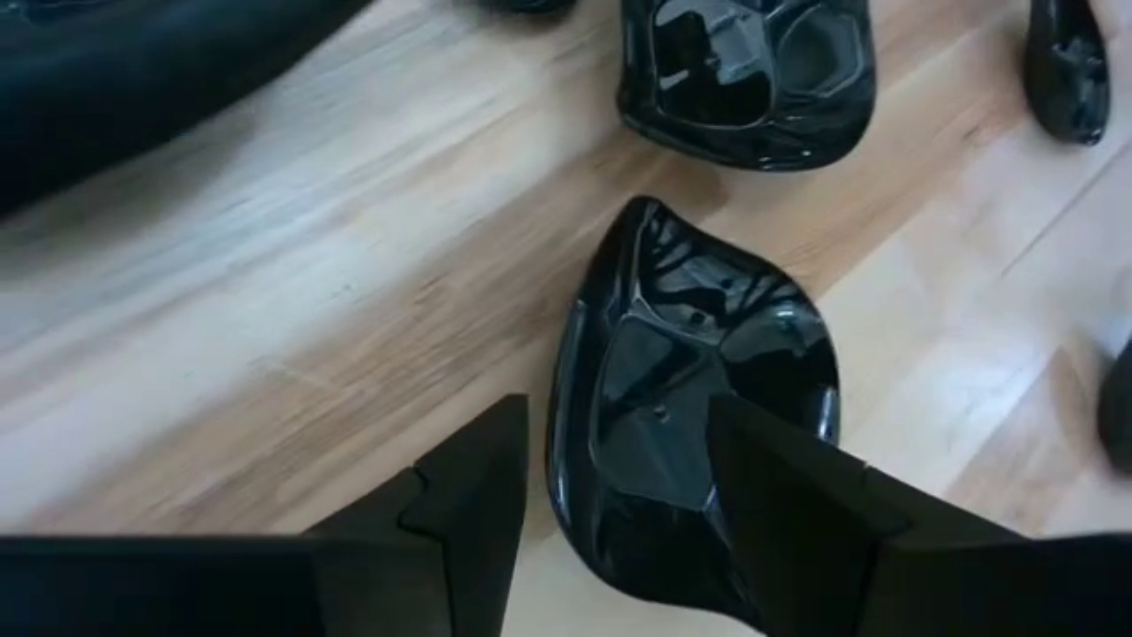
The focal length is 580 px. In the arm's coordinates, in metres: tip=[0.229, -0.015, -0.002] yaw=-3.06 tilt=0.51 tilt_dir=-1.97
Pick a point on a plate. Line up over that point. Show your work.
Plate: at (688, 383)
Going straight down, the gripper lands at: (582, 415)
Gap right in the image: about 0.028 m
Gap up in the image: about 0.008 m
Image right, in the arm's axes = (cos(yaw), sin(yaw)) = (cos(-3.06), sin(-3.06)) = (-0.997, -0.082)
Image up, in the arm's axes = (-sin(yaw), cos(yaw)) = (0.082, -0.997)
Move = gap right * image right + gap up * image up = 0.028 * (-0.997, -0.082) + 0.008 * (0.082, -0.997) = (-0.027, -0.010) m
New position = tip + move = (0.229, -0.015) + (-0.027, -0.010) = (0.202, -0.025) m
Distance to move = sqrt((-0.027)^2 + (-0.010)^2) = 0.029 m
Lined up already (within 0.02 m)? 0.029 >= 0.02, so no
